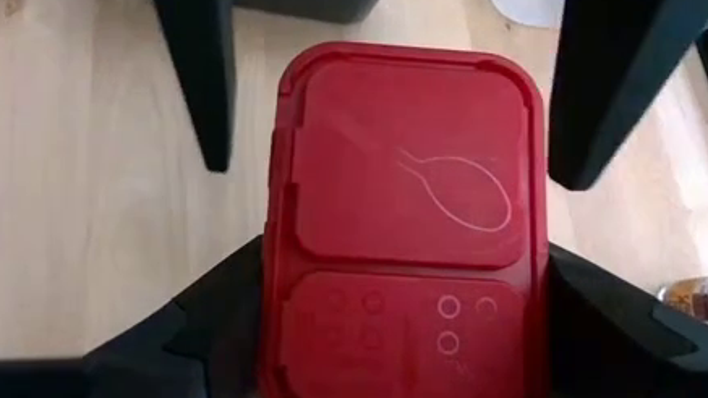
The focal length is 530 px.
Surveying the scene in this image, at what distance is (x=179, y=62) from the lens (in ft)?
0.272

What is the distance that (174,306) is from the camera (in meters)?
0.073

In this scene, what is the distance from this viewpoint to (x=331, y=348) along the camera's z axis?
8.2cm

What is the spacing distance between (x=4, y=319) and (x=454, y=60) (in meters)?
0.236

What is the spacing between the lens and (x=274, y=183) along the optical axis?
89 mm

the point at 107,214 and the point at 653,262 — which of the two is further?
the point at 653,262

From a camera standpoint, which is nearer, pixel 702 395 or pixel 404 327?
pixel 702 395

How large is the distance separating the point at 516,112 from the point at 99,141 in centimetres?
23.4

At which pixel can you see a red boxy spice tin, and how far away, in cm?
[409, 245], 8.5 cm

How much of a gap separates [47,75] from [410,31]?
0.215 meters

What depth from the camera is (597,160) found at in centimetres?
10.3

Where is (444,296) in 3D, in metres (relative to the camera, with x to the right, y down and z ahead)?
(0.014, 0.015, 0.084)

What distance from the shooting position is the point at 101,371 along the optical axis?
0.041 m

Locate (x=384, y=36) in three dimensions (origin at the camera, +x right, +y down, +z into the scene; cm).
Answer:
(2.0, -10.5, 33.1)

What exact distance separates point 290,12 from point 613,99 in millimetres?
249

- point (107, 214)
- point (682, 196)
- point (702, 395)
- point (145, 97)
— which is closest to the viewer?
point (702, 395)

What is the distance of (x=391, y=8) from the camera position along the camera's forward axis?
33.9 cm

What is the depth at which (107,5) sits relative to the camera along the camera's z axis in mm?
282
